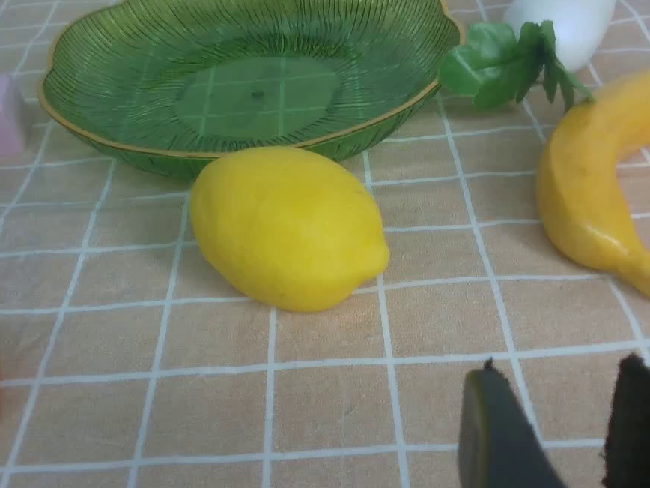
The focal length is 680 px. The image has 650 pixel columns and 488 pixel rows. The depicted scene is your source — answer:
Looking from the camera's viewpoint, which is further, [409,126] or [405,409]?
[409,126]

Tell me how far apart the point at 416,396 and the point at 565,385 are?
2.20 inches

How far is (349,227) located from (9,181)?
0.231 metres

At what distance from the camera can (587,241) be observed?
0.294 m

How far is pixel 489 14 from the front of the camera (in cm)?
50.2

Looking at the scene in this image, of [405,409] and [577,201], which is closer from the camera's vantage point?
[405,409]

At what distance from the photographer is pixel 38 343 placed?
0.293m

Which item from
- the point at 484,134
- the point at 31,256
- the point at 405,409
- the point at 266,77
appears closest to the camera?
the point at 405,409

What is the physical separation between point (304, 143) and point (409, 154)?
8.1cm

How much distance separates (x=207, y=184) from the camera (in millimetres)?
282

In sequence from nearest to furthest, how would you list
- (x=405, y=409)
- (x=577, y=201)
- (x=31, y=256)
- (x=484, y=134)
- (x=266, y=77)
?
(x=405, y=409) < (x=577, y=201) < (x=31, y=256) < (x=484, y=134) < (x=266, y=77)

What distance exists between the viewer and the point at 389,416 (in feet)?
0.837

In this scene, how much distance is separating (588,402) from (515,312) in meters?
0.048

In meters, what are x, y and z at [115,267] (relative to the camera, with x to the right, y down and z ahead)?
(-0.102, 0.011, 0.327)

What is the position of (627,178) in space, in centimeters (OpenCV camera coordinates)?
(15.2, -3.3, 35.1)

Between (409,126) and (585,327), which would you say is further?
(409,126)

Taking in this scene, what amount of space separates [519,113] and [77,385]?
0.283 m

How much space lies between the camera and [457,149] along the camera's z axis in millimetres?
381

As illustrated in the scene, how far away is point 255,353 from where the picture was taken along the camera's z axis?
0.282 meters

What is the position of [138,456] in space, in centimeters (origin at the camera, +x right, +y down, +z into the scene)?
(-6.9, 7.9, 24.9)

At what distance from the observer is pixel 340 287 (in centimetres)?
26.9

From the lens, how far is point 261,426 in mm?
255

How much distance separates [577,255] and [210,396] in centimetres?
16.8
